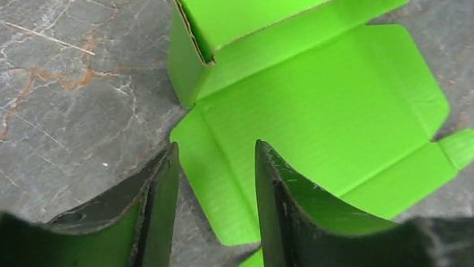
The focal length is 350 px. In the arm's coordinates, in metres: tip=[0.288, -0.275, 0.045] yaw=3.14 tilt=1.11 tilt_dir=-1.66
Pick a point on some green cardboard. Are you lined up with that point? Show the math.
Green cardboard: at (278, 62)
Going straight down, the gripper lands at: (206, 159)
Gap right in the image ≈ 0.041 m
Gap up in the image ≈ 0.054 m
Image right, in the arm's axes = (cos(yaw), sin(yaw)) = (cos(3.14), sin(3.14)) = (-1.000, 0.002)
Image up, in the arm's axes = (-sin(yaw), cos(yaw)) = (-0.002, -1.000)
Move = gap right × image right + gap up × image up = 0.041 × (-1.000, 0.002) + 0.054 × (-0.002, -1.000) = (-0.041, -0.054) m
New position = tip + move = (0.288, -0.275) + (-0.041, -0.054) = (0.247, -0.329) m
Length of the move = √((-0.041)² + (-0.054)²) = 0.068 m
Lined up (within 0.02 m)? 0.068 ≥ 0.02, so no
